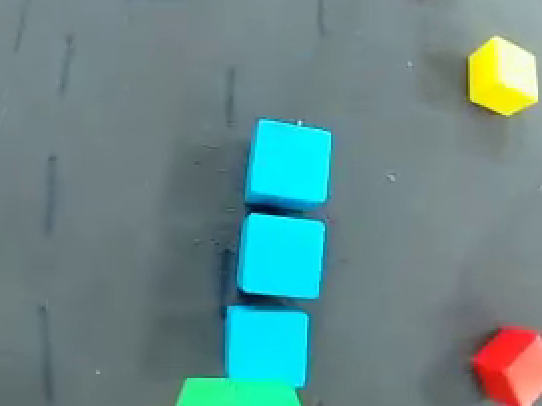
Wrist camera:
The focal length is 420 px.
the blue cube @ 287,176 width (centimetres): 3.2
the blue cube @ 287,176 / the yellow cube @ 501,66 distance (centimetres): 13.4
